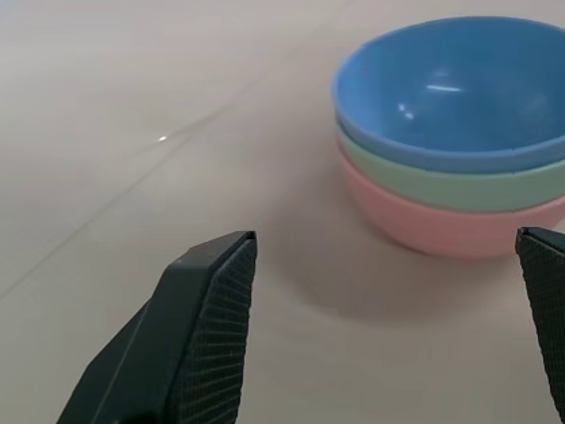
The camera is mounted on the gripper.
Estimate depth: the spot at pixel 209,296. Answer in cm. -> About 7.5 centimetres.
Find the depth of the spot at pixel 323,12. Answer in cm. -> About 53.8 centimetres.
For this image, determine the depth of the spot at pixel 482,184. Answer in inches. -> About 8.2 inches.
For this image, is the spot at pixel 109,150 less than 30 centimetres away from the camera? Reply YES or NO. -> NO.
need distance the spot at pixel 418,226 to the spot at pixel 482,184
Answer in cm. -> About 3.9 centimetres.
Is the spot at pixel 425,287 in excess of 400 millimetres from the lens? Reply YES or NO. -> NO.
